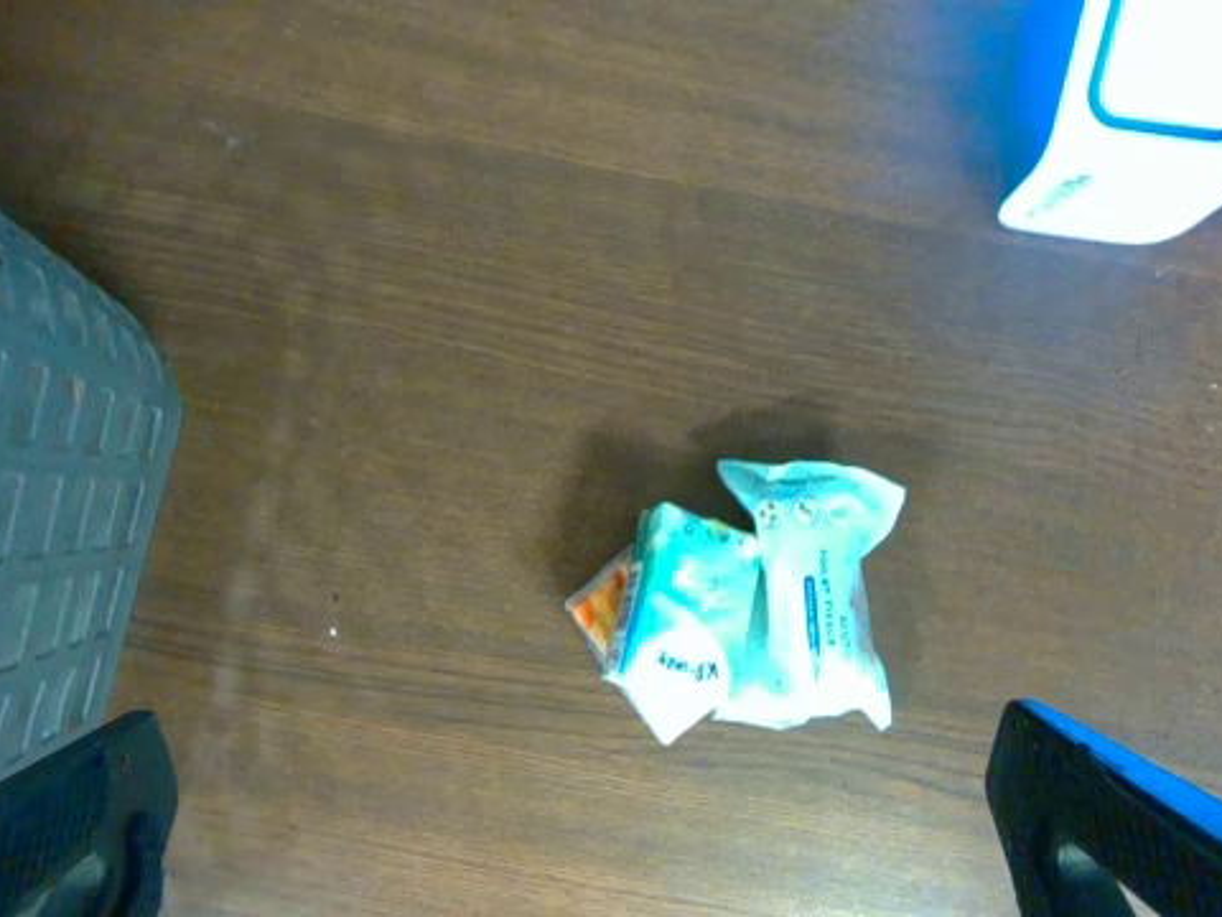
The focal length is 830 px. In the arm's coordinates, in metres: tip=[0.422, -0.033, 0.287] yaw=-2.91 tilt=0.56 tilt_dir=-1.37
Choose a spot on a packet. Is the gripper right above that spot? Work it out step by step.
Packet: pixel (821, 505)
Going straight down, the gripper lands at: (569, 602)
Offset right in the image ≈ 0.107 m
Offset up in the image ≈ 0.044 m
Image right, in the arm's axes = (cos(yaw), sin(yaw)) = (cos(-2.91), sin(-2.91)) = (-0.973, -0.230)
Image up, in the arm's axes = (-sin(yaw), cos(yaw)) = (0.230, -0.973)
Move = offset right × image right + offset up × image up = 0.107 × (-0.973, -0.230) + 0.044 × (0.230, -0.973) = (-0.094, -0.067) m
Target = tip + move = (0.422, -0.033) + (-0.094, -0.067) = (0.328, -0.100) m
Distance to move = √((-0.094)² + (-0.067)²) = 0.115 m
Lined up (within 0.02 m)? 0.115 ≥ 0.02, so no
